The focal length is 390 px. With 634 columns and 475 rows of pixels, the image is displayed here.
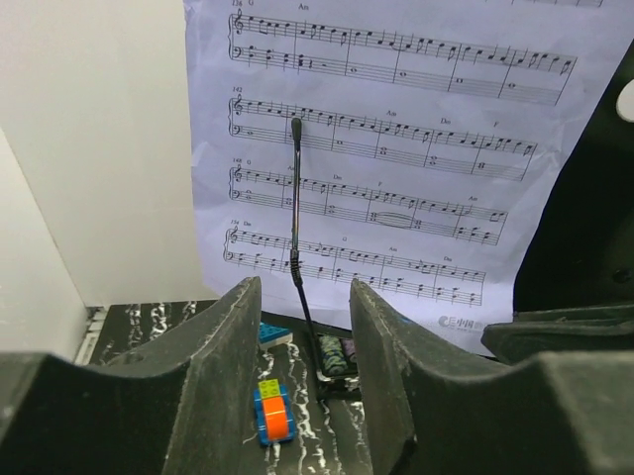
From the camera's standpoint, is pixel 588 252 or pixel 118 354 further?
pixel 118 354

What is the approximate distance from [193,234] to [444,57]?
2.138ft

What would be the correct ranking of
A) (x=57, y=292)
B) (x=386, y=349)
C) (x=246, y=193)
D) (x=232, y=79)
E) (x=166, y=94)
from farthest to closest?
1. (x=57, y=292)
2. (x=166, y=94)
3. (x=246, y=193)
4. (x=232, y=79)
5. (x=386, y=349)

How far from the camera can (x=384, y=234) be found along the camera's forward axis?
23.7 cm

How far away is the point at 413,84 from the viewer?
7.74 inches

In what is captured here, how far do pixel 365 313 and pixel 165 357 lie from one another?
0.176 ft

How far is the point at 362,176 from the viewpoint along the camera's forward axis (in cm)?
22.5

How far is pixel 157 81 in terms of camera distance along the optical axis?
1.928 ft

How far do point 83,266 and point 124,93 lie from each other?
1.240ft

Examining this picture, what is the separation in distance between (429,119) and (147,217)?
0.641 metres

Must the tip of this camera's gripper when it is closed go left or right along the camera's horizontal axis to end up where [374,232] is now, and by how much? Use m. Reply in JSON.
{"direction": "right", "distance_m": 0.042}

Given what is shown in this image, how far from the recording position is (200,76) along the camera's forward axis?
0.215 metres

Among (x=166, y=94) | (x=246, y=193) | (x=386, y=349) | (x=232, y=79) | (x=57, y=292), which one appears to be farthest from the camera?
(x=57, y=292)

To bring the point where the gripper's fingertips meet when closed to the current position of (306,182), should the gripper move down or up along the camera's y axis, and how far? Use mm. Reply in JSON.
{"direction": "up", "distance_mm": 53}

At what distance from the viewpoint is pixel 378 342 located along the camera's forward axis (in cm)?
8.5

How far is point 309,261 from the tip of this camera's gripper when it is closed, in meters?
0.100

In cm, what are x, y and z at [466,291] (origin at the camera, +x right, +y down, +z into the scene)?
(9.7, 3.2, 24.1)

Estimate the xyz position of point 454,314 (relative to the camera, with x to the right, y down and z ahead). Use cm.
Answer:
(9.1, 4.6, 24.3)

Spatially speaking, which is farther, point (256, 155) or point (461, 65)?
point (256, 155)

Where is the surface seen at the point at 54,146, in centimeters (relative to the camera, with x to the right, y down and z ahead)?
(-41.5, -15.3, 62.4)

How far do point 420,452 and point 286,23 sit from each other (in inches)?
7.80

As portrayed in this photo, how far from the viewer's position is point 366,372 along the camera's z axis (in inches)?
3.92

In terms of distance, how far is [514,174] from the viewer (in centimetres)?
21.0

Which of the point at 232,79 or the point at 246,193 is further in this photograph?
the point at 246,193

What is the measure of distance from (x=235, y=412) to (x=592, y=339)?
0.173 meters

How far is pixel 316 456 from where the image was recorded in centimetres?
60.8

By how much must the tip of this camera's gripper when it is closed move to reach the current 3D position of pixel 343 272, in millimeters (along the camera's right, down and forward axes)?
(23, 2, 99)
